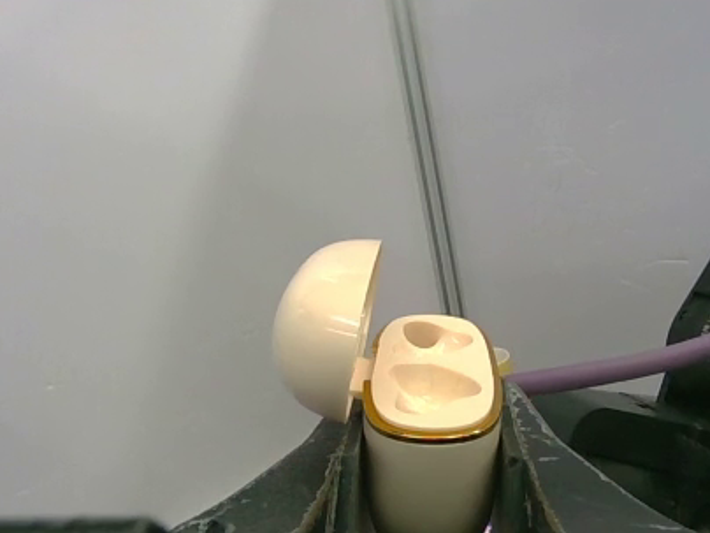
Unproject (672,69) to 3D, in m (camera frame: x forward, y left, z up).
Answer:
(0.762, -0.362, 0.226)

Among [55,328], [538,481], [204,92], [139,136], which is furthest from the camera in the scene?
[204,92]

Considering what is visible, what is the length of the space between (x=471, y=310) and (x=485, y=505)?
0.97 metres

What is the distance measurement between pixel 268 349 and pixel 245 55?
354mm

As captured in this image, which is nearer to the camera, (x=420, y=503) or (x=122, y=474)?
(x=420, y=503)

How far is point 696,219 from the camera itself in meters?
0.78

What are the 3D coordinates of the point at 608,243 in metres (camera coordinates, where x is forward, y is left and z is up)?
(0.870, -0.331, 0.031)

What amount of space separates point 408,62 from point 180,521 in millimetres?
690

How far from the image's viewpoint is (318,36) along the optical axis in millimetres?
937

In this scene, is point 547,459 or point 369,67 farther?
point 369,67

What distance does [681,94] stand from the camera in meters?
0.76

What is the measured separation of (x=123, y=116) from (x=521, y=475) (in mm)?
737

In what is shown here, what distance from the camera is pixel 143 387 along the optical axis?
2.512 ft

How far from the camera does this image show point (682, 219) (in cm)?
79.0

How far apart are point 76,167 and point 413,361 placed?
675 millimetres

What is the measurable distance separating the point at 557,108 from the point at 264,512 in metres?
0.88

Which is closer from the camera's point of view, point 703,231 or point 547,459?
point 547,459

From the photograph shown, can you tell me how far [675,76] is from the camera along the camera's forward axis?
763mm

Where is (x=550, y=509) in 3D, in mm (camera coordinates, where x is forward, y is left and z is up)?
(80, -24, -29)

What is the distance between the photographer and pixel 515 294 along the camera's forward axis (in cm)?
100.1

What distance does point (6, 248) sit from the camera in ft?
2.24

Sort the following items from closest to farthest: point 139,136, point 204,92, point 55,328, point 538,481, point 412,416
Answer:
1. point 538,481
2. point 412,416
3. point 55,328
4. point 139,136
5. point 204,92

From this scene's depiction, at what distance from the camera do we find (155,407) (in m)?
0.77
